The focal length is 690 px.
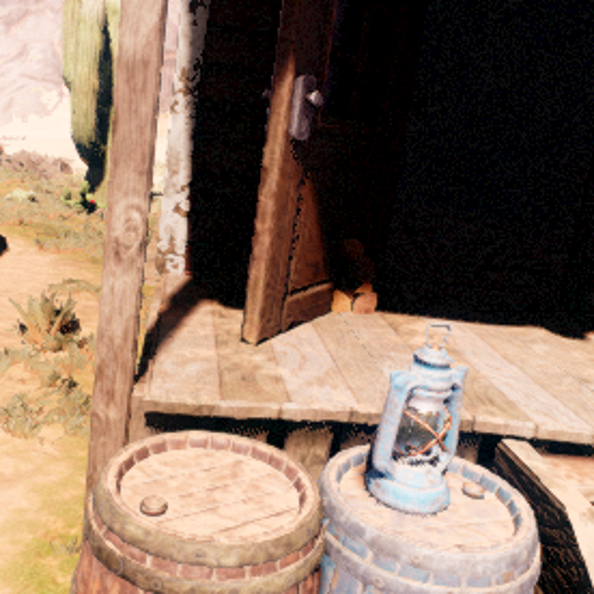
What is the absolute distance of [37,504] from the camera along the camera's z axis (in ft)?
10.5

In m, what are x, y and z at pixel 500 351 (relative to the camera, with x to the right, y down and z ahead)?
(1.04, 0.28, 3.62)

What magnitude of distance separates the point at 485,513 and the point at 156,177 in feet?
47.7

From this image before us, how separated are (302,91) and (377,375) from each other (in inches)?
49.0

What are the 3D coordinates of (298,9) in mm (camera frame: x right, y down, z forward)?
(-1, -1170, 2789)

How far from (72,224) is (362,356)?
7.86 m

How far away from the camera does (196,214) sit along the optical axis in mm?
4259

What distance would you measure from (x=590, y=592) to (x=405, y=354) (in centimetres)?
139

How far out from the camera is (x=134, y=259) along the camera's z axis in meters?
2.42

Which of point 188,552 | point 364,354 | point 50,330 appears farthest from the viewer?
point 50,330

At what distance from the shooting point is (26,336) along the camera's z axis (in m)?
5.30

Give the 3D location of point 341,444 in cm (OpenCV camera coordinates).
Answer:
(17, 58, 272)

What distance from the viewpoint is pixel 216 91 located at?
4.08 meters

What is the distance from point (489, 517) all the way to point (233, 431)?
1.00m

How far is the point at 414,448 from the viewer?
1.98 metres

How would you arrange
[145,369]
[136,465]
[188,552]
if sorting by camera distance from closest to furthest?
1. [188,552]
2. [136,465]
3. [145,369]

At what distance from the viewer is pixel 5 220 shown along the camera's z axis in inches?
366

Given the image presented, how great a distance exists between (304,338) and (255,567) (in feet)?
5.68

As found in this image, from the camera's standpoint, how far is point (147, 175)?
236 cm

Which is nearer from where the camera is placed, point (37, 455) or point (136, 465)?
point (136, 465)

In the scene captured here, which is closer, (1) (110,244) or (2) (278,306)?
(1) (110,244)

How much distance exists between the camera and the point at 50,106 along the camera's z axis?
86.7 ft

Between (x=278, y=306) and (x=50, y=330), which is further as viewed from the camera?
(x=50, y=330)
